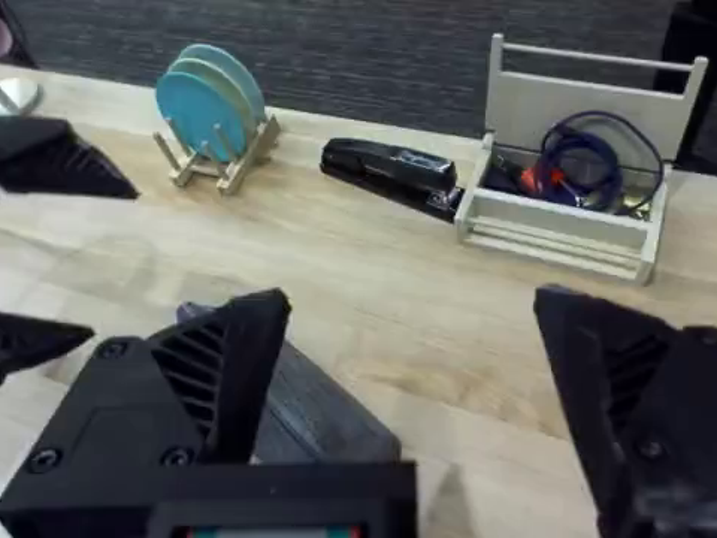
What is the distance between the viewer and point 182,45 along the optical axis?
252.0 centimetres

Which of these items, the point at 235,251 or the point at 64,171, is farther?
the point at 235,251

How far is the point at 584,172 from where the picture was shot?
524 millimetres

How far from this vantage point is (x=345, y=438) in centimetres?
39.9

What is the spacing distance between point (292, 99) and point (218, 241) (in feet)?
5.451

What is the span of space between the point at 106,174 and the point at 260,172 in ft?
0.978

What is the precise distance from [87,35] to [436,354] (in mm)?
2886

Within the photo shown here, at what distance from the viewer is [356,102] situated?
6.798 feet

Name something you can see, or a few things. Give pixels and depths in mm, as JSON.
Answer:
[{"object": "pale wooden slatted caddy", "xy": [566, 165], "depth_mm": 525}, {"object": "black stapler", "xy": [390, 169], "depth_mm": 572}, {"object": "small wooden rack", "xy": [230, 183], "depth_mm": 651}]

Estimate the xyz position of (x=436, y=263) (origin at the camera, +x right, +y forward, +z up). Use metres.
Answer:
(0.080, 0.548, 0.005)

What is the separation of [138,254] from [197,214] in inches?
3.09

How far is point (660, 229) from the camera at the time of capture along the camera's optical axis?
1.561 feet

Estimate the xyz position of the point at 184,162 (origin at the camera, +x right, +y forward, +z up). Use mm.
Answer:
(-209, 683, 130)

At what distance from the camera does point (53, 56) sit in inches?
105.63

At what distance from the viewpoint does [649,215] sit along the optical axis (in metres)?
0.483

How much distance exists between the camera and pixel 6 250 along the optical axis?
68.4 centimetres

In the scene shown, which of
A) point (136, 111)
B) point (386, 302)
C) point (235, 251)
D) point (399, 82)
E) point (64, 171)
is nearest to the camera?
point (64, 171)

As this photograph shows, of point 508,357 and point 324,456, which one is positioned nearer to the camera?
point 324,456
